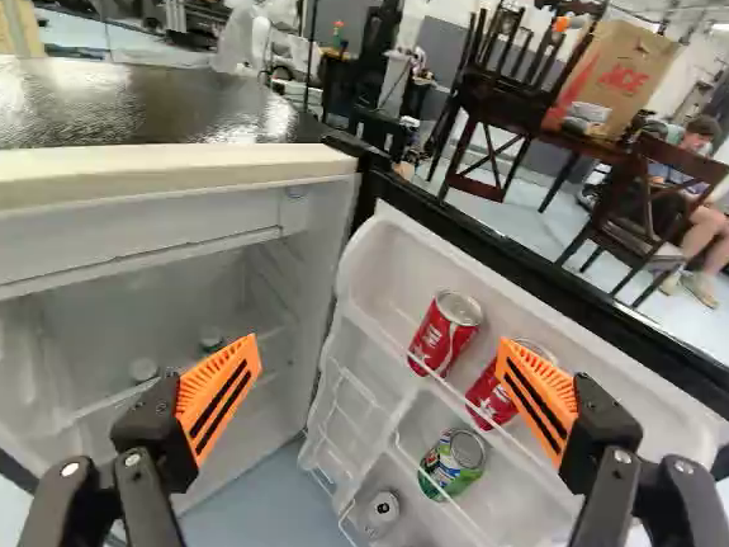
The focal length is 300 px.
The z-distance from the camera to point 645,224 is 1.37 meters.
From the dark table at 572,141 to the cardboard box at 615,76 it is 0.50 meters.
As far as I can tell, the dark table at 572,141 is 1.77 meters from the camera.
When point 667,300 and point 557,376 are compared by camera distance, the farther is point 667,300.
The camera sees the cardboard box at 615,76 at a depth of 1.76 meters.
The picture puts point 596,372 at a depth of 0.27 meters.
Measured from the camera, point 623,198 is 1.52 meters away.
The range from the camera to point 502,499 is 0.40 meters.
